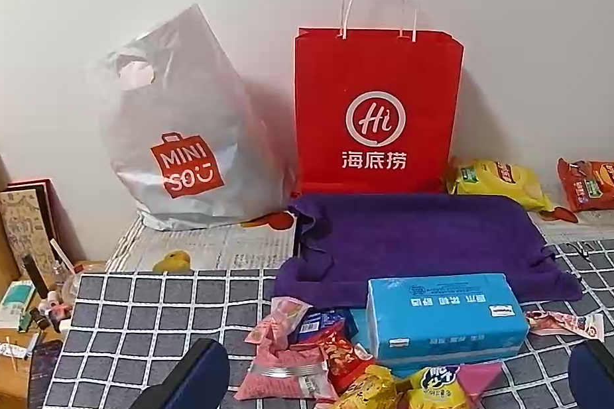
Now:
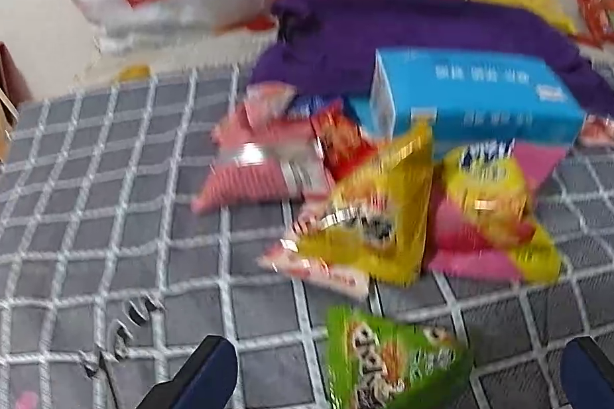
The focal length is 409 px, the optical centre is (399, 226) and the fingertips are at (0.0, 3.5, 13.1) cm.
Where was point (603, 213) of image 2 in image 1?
[542, 398]
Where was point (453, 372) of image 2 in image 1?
out of view
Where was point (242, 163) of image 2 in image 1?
[272, 377]
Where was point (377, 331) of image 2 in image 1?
out of view
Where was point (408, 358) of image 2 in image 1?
out of view
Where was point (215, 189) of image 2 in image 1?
[253, 390]
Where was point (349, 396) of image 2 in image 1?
out of view
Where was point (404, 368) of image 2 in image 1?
out of view
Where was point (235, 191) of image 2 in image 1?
[267, 392]
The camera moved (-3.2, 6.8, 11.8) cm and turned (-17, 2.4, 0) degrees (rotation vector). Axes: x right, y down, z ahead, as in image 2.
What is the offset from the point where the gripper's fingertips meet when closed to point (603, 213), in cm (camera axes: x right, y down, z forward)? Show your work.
Match in image 1: (542, 398)
Lens distortion: large, but it has little effect on this depth
With the camera's turn undone = (542, 398) rotated by (17, -2.4, 0) degrees = (513, 266)
Shift in x = 513 - 603 = -90 px
Pixels from centre = 513 - 399 = 114 px
Depth = (focal length × move right - pixels from centre × move ahead) / shift = (409 × (-3.2) - 114 × 11.8) / (-90) = (-1308.8 - 1345.2) / (-90) = -2654 / (-90) = 29.5 cm
Right of the camera ≈ 16.1 cm
Down from the camera ≈ -1.0 cm
Offset = (right, down, depth) - fingertips = (16.1, -1.0, 29.5) - (0.0, 3.5, 13.1) = (16.1, -4.5, 16.4) cm
Is that point where the fingertips would close? no
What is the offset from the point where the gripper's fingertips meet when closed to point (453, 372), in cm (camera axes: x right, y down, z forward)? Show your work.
Match in image 1: out of view, so can't triangulate
Depth by eye ≈ 16.0 cm
Right of the camera ≈ 2.2 cm
Down from the camera ≈ 6.0 cm
Offset = (right, down, depth) - fingertips = (2.2, 6.0, 16.0) - (0.0, 3.5, 13.1) = (2.2, 2.5, 2.9) cm
Is that point where the fingertips would close? no
